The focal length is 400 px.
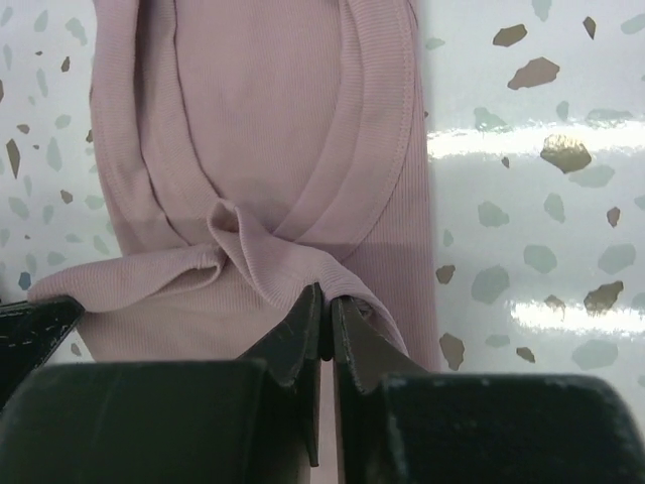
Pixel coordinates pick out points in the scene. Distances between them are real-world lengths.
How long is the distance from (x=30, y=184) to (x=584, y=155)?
0.341m

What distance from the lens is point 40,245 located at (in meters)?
0.283

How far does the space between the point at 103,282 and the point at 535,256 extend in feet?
0.683

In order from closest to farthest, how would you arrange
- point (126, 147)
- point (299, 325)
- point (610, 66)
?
1. point (299, 325)
2. point (610, 66)
3. point (126, 147)

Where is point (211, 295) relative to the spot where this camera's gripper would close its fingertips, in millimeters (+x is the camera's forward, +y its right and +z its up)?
(45, -57, -5)

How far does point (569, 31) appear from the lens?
170mm

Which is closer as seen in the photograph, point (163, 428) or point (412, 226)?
point (163, 428)

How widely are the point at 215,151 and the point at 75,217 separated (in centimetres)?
12.4

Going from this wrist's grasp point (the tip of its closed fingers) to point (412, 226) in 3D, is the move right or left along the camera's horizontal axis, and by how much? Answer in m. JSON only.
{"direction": "right", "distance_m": 0.042}

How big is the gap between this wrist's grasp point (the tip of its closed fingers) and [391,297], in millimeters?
64

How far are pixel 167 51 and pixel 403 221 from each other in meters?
0.162

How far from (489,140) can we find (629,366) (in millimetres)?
126

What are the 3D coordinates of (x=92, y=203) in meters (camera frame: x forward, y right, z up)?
(0.263, -0.160, 0.030)

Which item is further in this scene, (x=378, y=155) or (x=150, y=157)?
(x=150, y=157)

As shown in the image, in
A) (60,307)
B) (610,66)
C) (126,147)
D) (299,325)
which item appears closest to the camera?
(299,325)

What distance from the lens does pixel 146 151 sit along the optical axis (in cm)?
23.3

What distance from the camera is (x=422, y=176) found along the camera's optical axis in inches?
7.54

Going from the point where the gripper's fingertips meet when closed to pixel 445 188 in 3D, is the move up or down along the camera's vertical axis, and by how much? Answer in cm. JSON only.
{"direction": "up", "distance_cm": 4.8}

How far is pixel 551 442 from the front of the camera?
30mm

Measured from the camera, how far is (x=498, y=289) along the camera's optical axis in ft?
0.647

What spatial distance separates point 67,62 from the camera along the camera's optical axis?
9.84 inches

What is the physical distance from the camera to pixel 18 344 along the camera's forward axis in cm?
17.4

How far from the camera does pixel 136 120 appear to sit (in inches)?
8.97

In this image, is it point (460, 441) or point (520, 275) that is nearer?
point (460, 441)

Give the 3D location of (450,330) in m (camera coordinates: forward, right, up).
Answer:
(0.207, 0.063, -0.043)

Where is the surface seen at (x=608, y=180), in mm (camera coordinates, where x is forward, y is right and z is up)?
(176, 124, 30)

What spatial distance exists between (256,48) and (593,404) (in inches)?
8.65
